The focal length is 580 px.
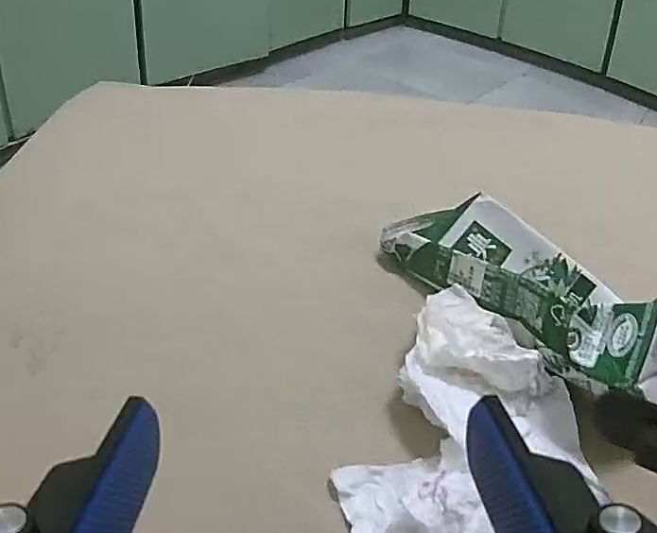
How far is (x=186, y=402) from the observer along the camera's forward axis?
20.6cm

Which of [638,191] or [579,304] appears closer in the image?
[579,304]

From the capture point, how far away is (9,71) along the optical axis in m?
1.23

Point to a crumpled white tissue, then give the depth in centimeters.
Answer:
[434,525], 14.6 centimeters

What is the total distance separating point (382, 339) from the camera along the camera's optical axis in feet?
0.77

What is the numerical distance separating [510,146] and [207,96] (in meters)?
0.23

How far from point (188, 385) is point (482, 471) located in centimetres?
13.3

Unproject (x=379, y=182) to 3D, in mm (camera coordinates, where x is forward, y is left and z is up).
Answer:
(331, -29, 48)

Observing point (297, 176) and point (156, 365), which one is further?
point (297, 176)

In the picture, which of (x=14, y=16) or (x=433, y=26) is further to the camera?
(x=433, y=26)

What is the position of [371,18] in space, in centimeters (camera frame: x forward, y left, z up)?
(227.7, -18.6, 103.7)

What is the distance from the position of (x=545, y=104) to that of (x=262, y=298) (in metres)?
1.85

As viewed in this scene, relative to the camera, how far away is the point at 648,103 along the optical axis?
1.92 m

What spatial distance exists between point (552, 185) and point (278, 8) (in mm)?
1743

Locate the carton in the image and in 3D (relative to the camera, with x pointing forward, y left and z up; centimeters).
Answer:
[528, 299], at (21.4, -7.7, -1.2)

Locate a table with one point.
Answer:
[216,232]

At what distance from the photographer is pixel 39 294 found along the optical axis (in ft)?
0.81

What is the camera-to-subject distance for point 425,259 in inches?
10.08

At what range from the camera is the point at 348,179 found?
1.095 ft

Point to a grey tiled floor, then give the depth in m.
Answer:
(462, 62), 2.090 m

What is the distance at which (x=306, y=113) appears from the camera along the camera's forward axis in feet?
1.32
